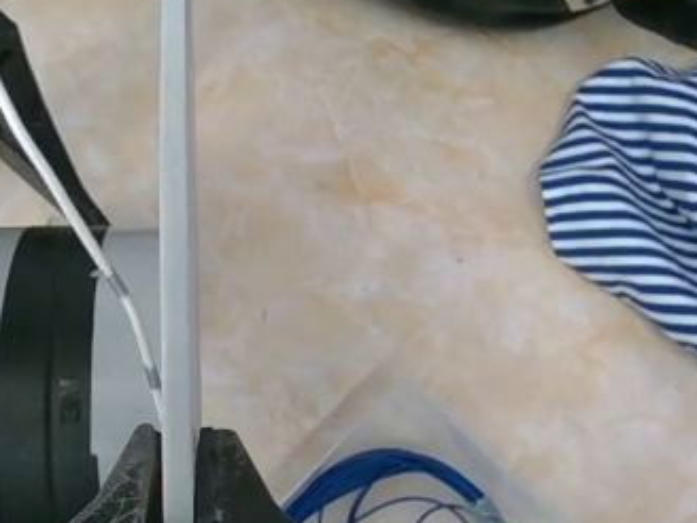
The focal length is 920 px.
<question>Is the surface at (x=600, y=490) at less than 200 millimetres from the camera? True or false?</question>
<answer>False.</answer>
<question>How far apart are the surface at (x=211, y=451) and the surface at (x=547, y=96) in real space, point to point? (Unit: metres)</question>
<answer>0.469</answer>
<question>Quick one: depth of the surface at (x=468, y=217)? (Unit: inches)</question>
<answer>20.8</answer>
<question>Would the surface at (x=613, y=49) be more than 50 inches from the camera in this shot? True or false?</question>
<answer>False.</answer>
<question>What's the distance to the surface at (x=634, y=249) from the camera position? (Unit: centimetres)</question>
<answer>49.1</answer>
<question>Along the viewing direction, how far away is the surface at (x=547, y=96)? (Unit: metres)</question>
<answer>0.559</answer>
